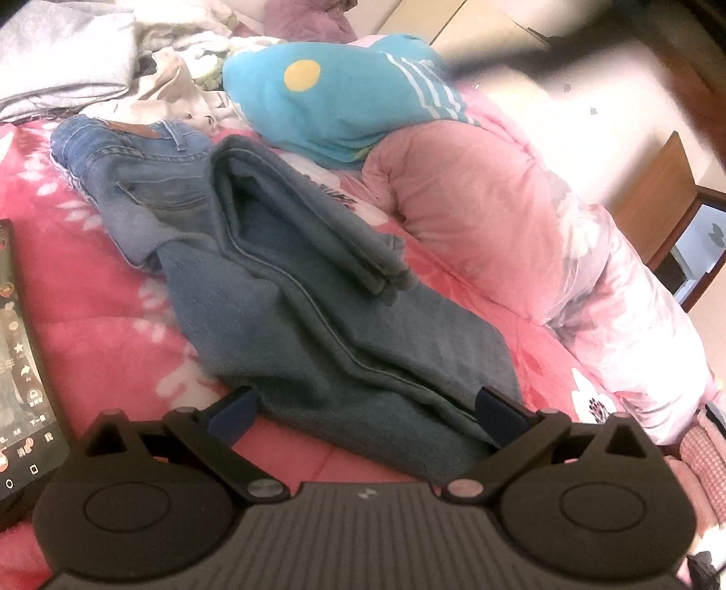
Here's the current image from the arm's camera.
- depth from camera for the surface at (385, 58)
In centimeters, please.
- About 41.3 cm.
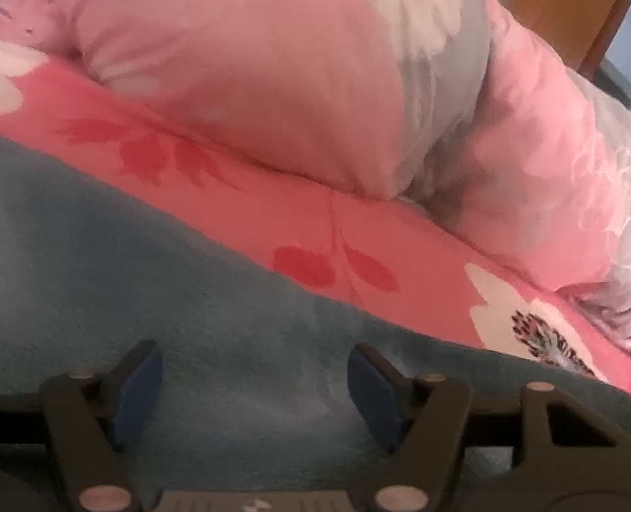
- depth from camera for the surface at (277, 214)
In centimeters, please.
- About 35.2 cm.
